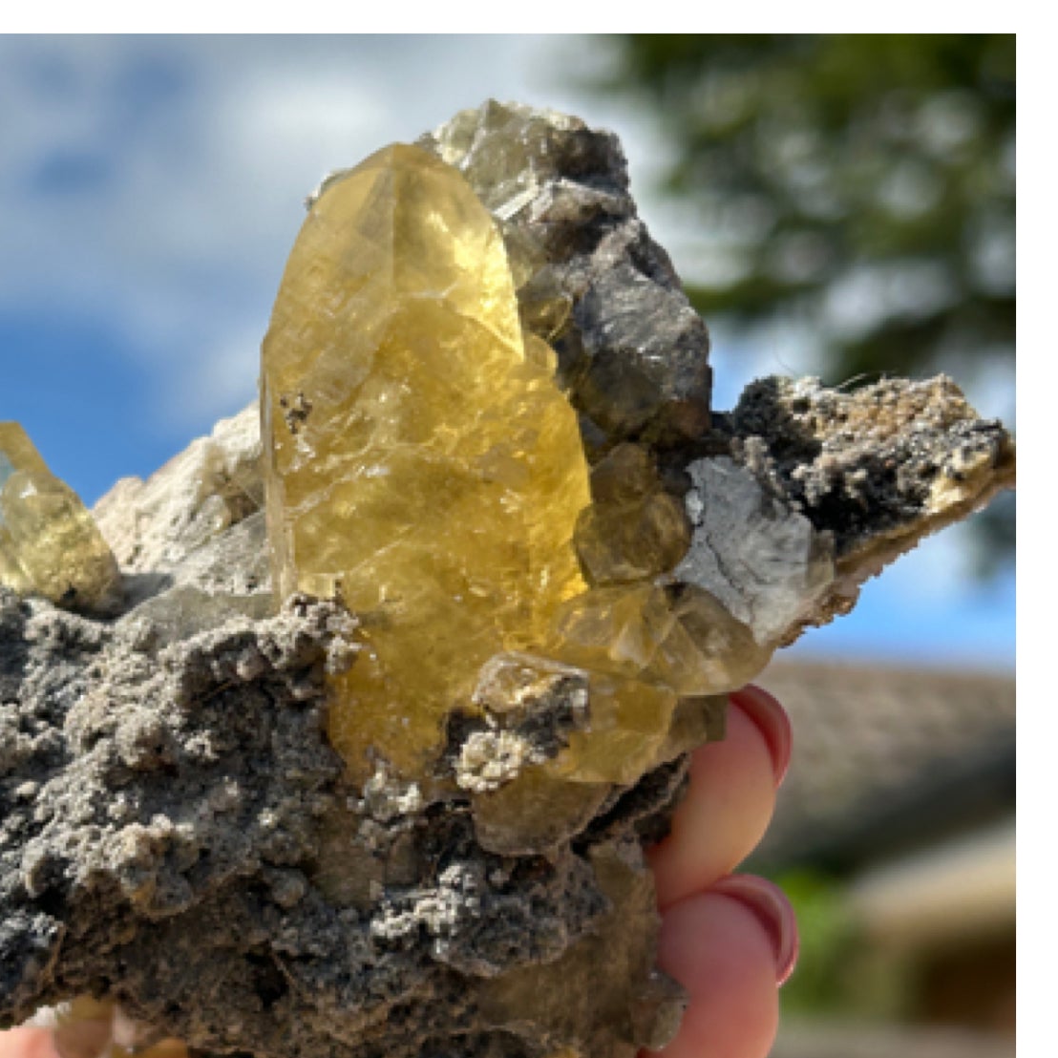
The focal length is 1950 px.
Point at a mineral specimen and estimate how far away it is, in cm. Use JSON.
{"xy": [372, 692], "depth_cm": 16.5}
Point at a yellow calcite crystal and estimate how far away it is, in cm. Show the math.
Position in the image: (472, 503)
Edges: (328, 189), (587, 807)
Apparent size = √((587 − 328)² + (807 − 189)²) = 670 px
Physical size ≈ 5.7 cm
Distance from the camera = focal length × physical size ÷ apparent size = 1950 × 5.7 ÷ 670 = 16.6 cm
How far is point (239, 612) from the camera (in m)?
0.169
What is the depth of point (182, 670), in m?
0.163
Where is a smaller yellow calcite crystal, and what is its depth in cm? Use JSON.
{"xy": [29, 519], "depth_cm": 17.9}
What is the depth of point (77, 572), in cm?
17.8
